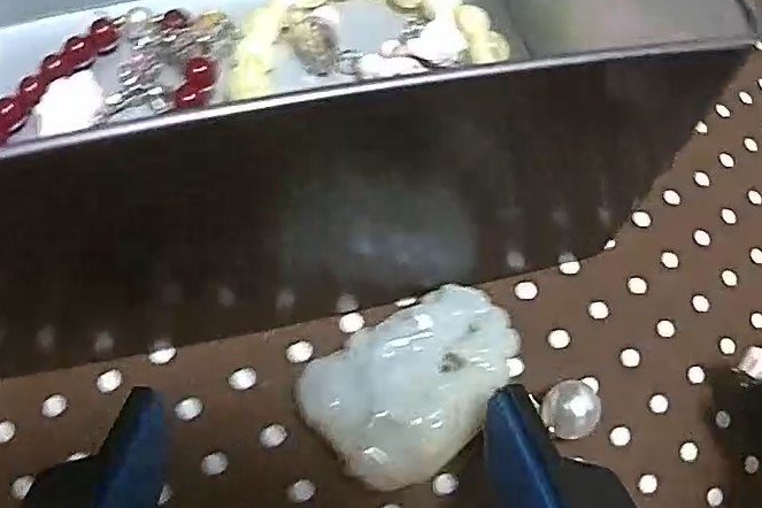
Mirror this picture across its horizontal midline: is the pearl seen at <572, 410> now left or right of centre?
right

Picture this frame reflected across its horizontal center line. On which side of the pearl seen at <572, 410>, right or left, does the pale jade pendant seen at <412, 385> land?
left

